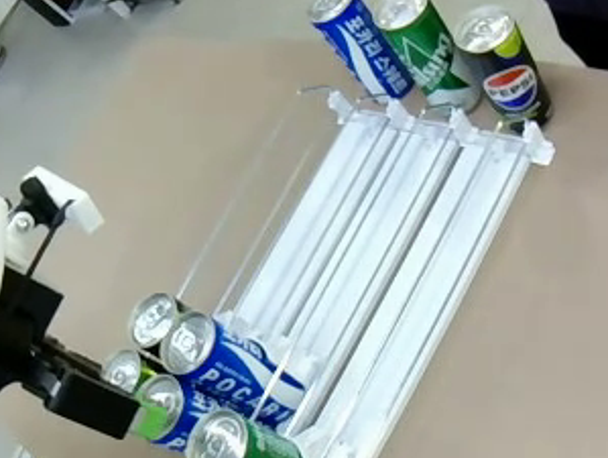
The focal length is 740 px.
Prompt: Does the camera see the point at column 263, row 379 from a shorter distance than the point at column 3, row 454? Reply YES or NO.
Response: YES

Prompt: Does the camera see the point at column 90, row 338 from a shorter distance than the point at column 135, row 110? Reply YES or NO.
Response: YES

Prompt: Does the camera see the point at column 324, row 342 from a shorter distance than the point at column 340, row 123? Reply YES or NO.
Response: YES

Prompt: How far away from the viewer does the point at column 588, row 265 sit? Answer in centimetres.
Response: around 55.3 cm

Prompt: how far the point at column 588, row 265 from the point at column 340, row 123
Answer in centimetres.
Response: around 31.6 cm

